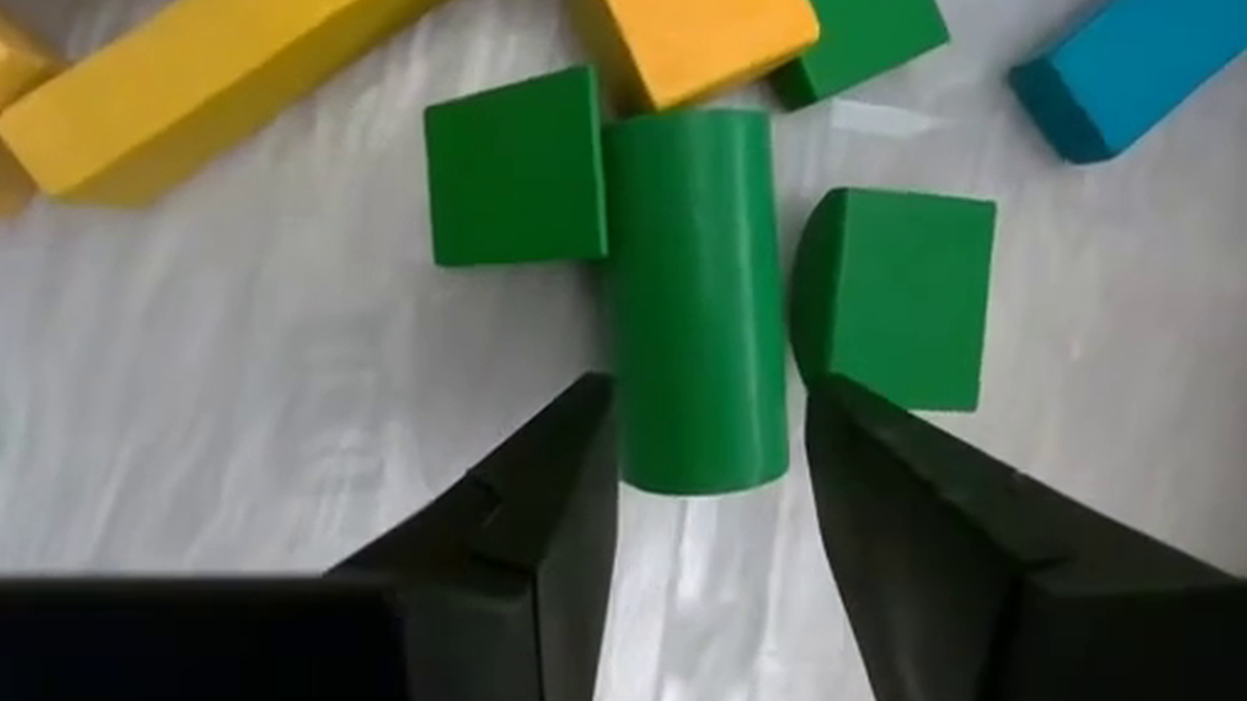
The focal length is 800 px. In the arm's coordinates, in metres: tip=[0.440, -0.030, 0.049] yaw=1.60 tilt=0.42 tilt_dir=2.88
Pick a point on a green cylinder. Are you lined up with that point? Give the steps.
Green cylinder: at (694, 298)
Where the gripper would land: (685, 395)
Error right in the image ≈ 0.001 m
Error up in the image ≈ 0.015 m
Image right, in the arm's axes = (cos(yaw), sin(yaw)) = (cos(1.60), sin(1.60)) = (-0.029, 1.000)
Image up, in the arm's axes = (-sin(yaw), cos(yaw)) = (-1.000, -0.029)
Move = error right × image right + error up × image up = 0.001 × (-0.029, 1.000) + 0.015 × (-1.000, -0.029) = (-0.015, 0.001) m
Goal = tip + move = (0.440, -0.030) + (-0.015, 0.001) = (0.425, -0.029) m
Length of the move = √((-0.015)² + 0.001²) = 0.015 m
Lined up (within 0.02 m)? 0.015 < 0.02, so yes
